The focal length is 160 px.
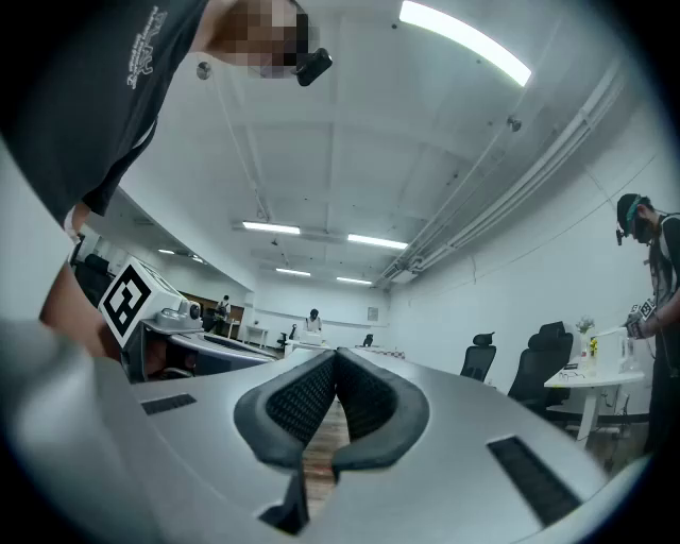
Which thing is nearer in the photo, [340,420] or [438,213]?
[340,420]

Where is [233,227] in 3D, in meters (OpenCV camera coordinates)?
(-3.000, -1.238, 4.082)

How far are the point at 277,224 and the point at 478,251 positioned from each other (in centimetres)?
391.9

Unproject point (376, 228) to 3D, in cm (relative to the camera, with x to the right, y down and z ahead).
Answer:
(99.4, -105.6, 391.7)

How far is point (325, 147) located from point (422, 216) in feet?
8.136

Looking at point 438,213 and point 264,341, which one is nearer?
point 438,213

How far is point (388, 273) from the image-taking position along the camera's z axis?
5.160m

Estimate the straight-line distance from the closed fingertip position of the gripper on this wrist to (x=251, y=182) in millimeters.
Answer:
3023

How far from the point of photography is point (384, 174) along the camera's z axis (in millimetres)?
2611

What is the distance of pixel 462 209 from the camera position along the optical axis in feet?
8.762

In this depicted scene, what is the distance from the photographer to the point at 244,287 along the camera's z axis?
542.1 centimetres

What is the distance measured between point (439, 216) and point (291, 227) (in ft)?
10.153

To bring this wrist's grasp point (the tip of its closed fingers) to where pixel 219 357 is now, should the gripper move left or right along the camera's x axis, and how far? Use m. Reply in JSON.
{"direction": "left", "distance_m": 0.089}

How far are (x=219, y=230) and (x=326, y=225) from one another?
2.961 meters

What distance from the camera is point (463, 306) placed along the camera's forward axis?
2674mm

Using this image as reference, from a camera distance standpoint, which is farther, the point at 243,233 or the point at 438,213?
the point at 243,233

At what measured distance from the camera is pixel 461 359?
2383 millimetres

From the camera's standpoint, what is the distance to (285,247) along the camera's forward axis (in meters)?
5.176

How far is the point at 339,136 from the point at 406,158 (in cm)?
116.5

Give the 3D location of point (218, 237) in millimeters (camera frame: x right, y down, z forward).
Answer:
(-3239, -908, 3746)

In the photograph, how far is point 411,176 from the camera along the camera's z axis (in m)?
2.531

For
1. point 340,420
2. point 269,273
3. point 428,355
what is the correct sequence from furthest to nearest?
point 269,273 > point 428,355 > point 340,420

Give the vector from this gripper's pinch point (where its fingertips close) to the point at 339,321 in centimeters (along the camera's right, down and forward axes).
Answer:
(9.1, 188.7, 586.5)

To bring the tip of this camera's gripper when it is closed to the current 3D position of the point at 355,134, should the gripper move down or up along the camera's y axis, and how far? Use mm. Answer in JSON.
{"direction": "up", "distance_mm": 2176}

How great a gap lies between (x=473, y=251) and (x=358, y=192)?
260.0 centimetres

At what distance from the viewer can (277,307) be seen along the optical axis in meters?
5.951

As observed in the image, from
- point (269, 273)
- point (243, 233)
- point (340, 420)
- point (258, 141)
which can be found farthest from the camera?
point (269, 273)
